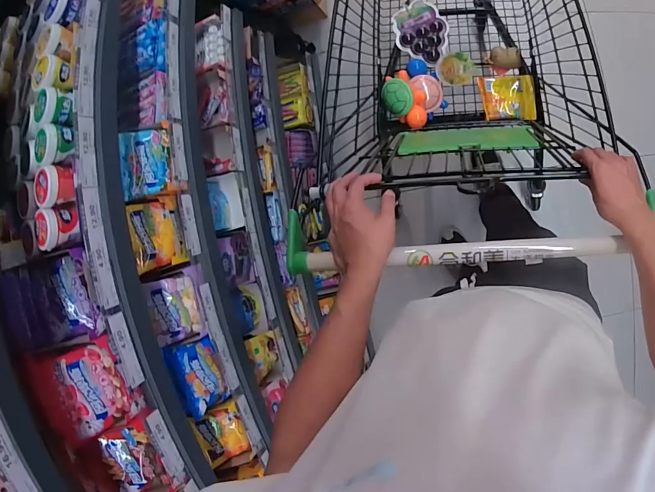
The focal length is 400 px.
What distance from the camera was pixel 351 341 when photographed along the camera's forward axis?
43.9cm

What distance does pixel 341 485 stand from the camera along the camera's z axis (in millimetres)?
232

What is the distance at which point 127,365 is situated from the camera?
19.13 inches

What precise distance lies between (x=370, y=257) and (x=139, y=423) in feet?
1.336

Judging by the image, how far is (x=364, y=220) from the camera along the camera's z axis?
477 millimetres

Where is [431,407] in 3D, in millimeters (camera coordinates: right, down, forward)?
(71, 117, 262)

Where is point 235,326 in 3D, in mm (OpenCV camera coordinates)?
(-183, 149, 744)

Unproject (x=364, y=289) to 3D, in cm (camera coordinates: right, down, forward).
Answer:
(4.3, 5.1, 45.8)

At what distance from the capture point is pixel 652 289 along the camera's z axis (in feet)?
1.089

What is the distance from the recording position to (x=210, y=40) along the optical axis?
81.2 centimetres

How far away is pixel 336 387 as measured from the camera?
16.23 inches

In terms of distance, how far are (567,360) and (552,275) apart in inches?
13.74

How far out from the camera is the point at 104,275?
1.565 feet

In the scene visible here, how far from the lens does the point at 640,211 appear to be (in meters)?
0.364
